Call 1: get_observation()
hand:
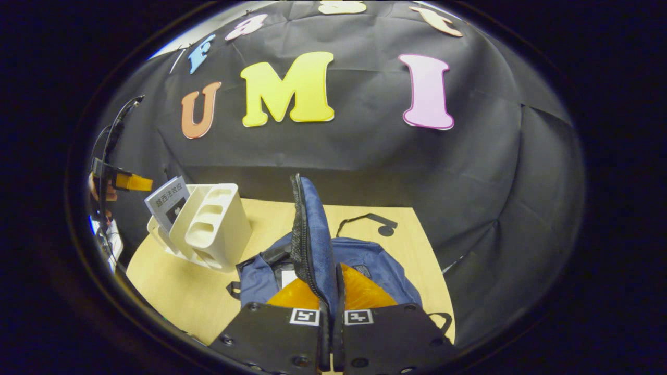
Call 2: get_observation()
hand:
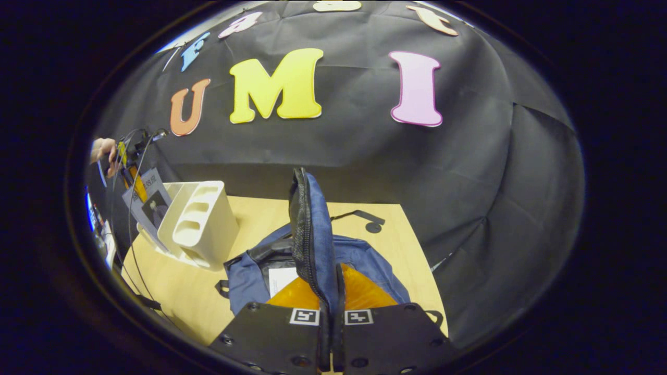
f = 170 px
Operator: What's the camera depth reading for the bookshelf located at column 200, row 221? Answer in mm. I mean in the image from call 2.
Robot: 341 millimetres
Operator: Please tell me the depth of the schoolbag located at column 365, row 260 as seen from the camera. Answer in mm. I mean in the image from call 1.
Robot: 395 millimetres
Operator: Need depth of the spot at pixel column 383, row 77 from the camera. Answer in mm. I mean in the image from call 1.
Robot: 373 millimetres
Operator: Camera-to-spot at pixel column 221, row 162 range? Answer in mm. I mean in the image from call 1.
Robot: 652 millimetres
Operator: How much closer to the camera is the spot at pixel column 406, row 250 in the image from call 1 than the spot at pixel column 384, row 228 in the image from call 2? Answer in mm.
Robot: 90 millimetres
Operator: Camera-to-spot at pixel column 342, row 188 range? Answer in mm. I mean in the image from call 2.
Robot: 648 millimetres
